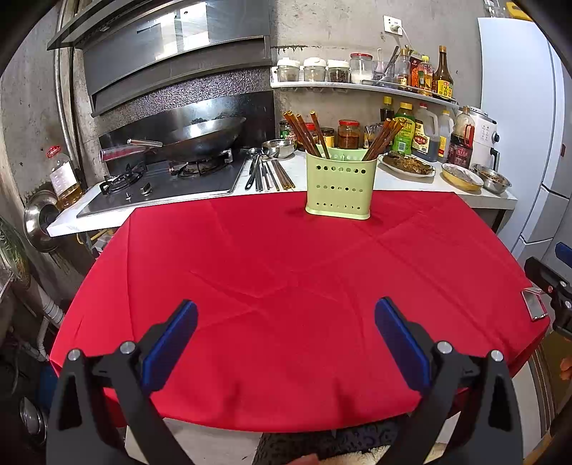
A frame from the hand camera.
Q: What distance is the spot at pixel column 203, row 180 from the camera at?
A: 64.7 centimeters
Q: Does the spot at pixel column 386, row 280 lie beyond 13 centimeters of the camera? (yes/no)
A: Yes
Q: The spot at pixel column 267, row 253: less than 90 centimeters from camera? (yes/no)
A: Yes
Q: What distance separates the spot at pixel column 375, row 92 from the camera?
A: 72.1 centimeters
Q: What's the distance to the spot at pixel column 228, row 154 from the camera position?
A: 72.7 centimeters
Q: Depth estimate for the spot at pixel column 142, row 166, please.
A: 79.2 centimeters
